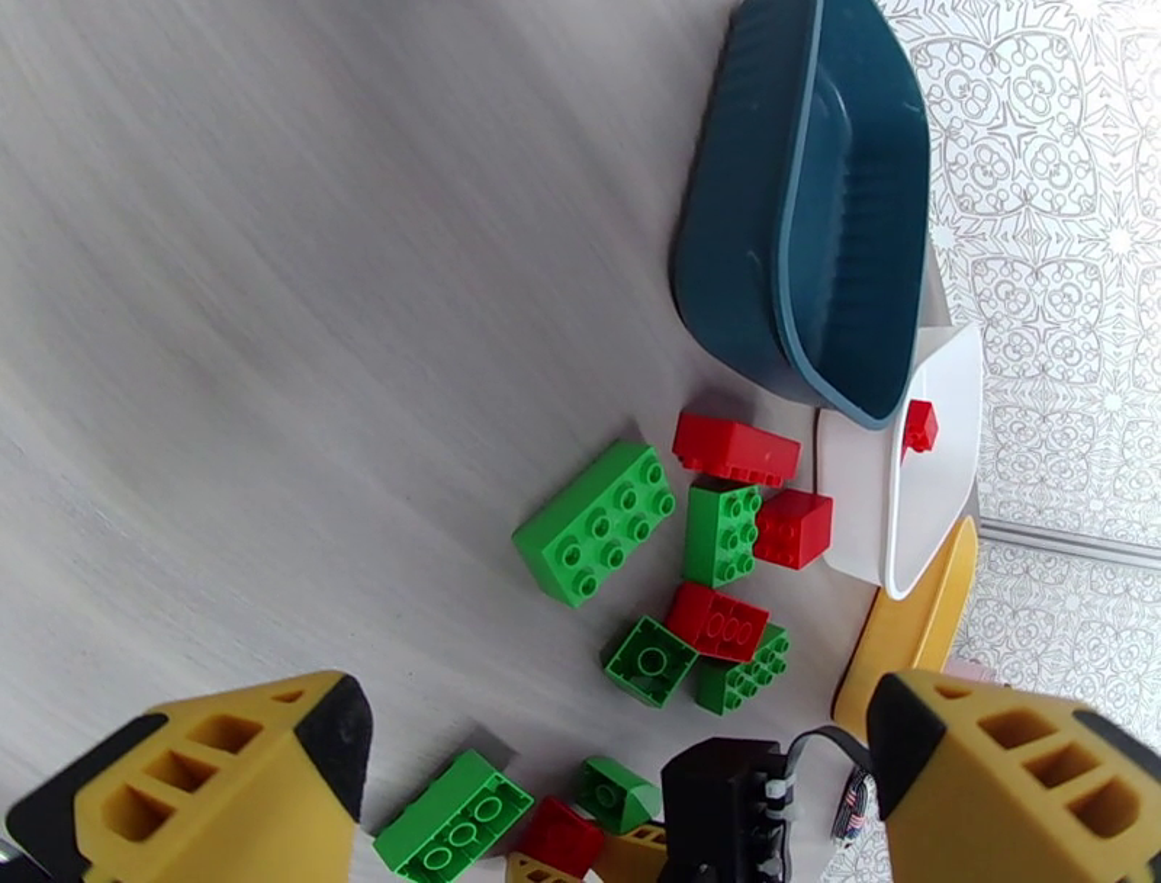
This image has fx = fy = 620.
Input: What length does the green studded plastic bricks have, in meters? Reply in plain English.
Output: It's 0.068 m long.
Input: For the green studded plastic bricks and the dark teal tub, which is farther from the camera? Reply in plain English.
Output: The farther one is the dark teal tub.
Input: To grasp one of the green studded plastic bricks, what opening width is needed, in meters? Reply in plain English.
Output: The green studded plastic bricks: about 0.037 m.
